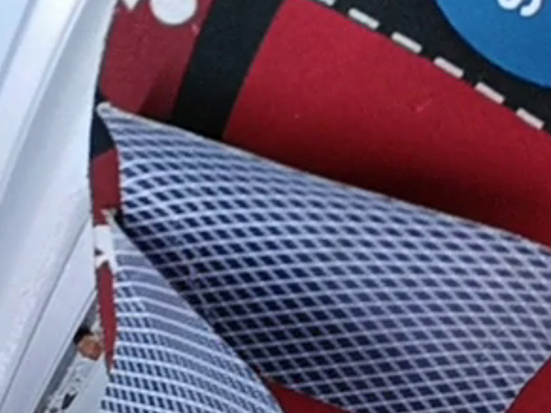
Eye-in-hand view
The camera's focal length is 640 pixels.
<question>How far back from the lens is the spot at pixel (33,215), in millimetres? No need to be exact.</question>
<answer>approx. 136 millimeters</answer>
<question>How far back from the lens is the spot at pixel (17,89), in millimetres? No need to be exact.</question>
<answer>approx. 122 millimeters</answer>
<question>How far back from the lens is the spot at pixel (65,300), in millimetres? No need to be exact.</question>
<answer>approx. 147 millimeters</answer>
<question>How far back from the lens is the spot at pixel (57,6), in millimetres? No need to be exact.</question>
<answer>approx. 111 millimeters</answer>
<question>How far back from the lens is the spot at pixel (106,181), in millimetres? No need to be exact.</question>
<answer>approx. 118 millimeters</answer>
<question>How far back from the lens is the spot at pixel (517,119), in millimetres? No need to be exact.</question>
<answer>approx. 95 millimeters</answer>
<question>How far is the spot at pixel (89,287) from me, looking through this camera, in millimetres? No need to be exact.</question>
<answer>approx. 143 millimeters</answer>
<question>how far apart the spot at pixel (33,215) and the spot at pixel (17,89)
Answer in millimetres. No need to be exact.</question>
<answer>approx. 29 millimeters</answer>
